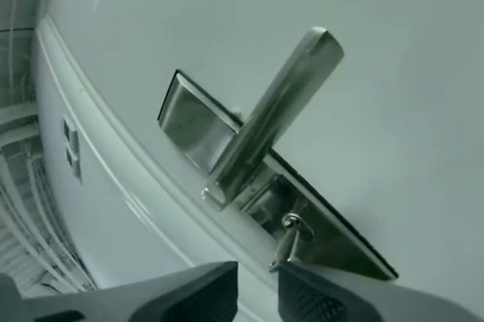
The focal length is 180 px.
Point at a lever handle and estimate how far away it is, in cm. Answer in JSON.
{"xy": [317, 54], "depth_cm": 6.8}
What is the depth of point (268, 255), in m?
0.215
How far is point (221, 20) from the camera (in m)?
0.131
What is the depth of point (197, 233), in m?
0.248
